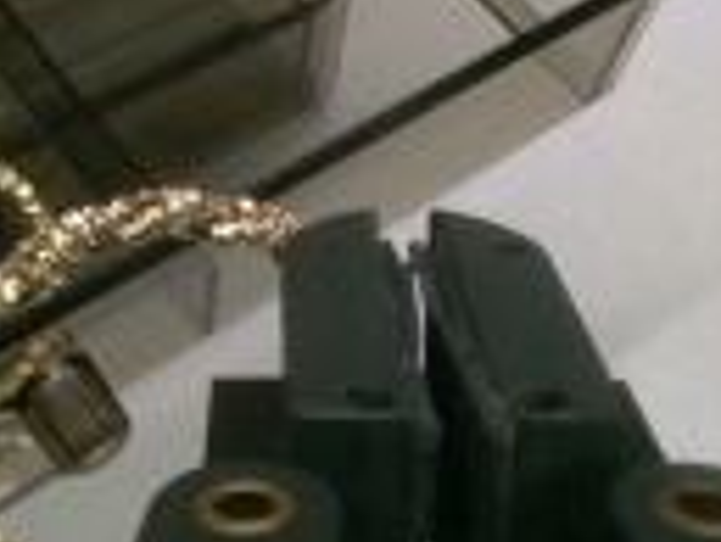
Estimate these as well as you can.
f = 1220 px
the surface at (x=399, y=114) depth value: 14.3 centimetres
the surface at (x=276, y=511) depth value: 7.2 centimetres
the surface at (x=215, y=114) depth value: 24.7 centimetres
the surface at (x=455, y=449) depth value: 8.8 centimetres
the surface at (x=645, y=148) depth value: 28.0 centimetres
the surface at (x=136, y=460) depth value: 22.0 centimetres
